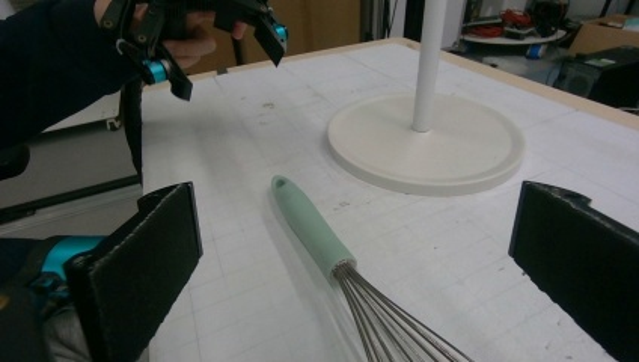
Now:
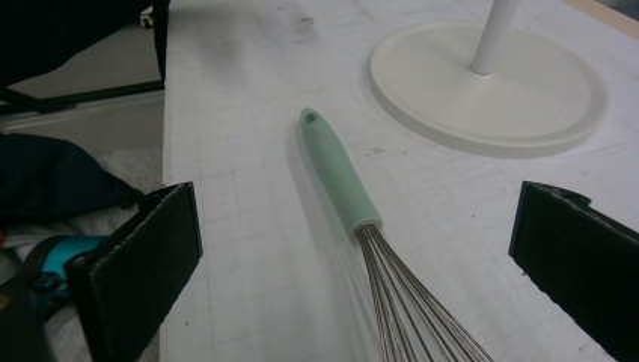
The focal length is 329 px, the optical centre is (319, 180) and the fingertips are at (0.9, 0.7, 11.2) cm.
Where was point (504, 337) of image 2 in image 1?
[480, 348]
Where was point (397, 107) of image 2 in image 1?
[355, 166]
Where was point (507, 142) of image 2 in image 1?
[451, 182]
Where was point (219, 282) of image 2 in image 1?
[210, 341]
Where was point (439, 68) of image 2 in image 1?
[386, 131]
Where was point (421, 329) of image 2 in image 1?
[409, 352]
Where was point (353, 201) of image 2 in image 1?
[327, 246]
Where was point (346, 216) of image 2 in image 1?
[323, 261]
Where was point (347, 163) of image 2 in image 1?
[318, 216]
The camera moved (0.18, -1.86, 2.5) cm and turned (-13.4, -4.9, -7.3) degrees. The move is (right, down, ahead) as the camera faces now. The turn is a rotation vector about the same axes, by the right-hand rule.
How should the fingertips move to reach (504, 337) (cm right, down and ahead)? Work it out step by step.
Match in image 1: (480, 348)
Lens distortion: small
Without the rotation = (480, 348) rotated by (13.4, 4.9, 7.3) degrees = (482, 284)
Shift in y = 284 - 337 = -53 px
Pixels from centre = 284 - 180 = 104 px
Depth = (focal length × move down - pixels from centre × move ahead) / shift = (329 × (-1.86) - 104 × 2.5) / (-53) = (-611.94 - 260) / (-53) = -871.94 / (-53) = 16.5 cm
Right of the camera ≈ 9.4 cm
Down from the camera ≈ 8.0 cm
Offset = (right, down, depth) - fingertips = (9.4, 8.0, 16.5) - (0.9, 0.7, 11.2) = (8.5, 7.3, 5.3) cm
If I closed now, would that point be between the fingertips? no
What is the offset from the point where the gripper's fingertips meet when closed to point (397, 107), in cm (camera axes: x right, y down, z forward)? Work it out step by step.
Match in image 1: (355, 166)
Lens distortion: small
Without the rotation = (355, 166) rotated by (13.4, 4.9, 7.3) degrees = (392, 93)
Shift in y = 93 - 107 = -14 px
Pixels from centre = 93 - 180 = -87 px
Depth = (focal length × move down - pixels from centre × move ahead) / shift = (329 × (-1.86) - (-87) × 2.5) / (-14) = (-611.94 - (-217.5)) / (-14) = -394.44 / (-14) = 28.2 cm
Right of the camera = (x - centre x) × depth / focal length = (397 - 319) × 28.2 / 329 = 6.7 cm
Down from the camera = (y - centre y) × depth / focal length = (107 - 180) × 28.2 / 329 = -6.3 cm
Offset = (right, down, depth) - fingertips = (6.7, -6.3, 28.2) - (0.9, 0.7, 11.2) = (5.8, -7.0, 17.0) cm
If I closed now, would that point be between the fingertips? no
